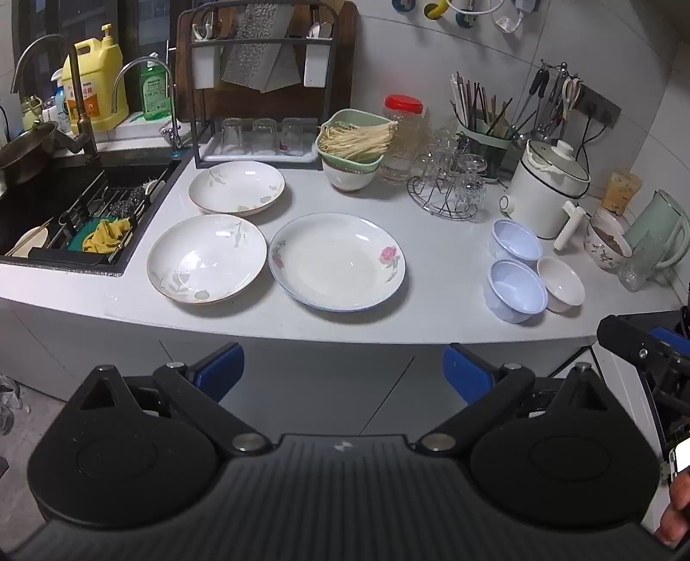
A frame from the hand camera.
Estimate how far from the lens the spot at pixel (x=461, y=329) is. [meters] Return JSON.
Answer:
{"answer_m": 0.449}
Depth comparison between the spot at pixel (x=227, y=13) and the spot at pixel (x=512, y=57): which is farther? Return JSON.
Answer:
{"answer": "spot at pixel (x=512, y=57)"}
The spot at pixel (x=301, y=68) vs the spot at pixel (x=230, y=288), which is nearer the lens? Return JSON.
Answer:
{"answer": "spot at pixel (x=230, y=288)"}
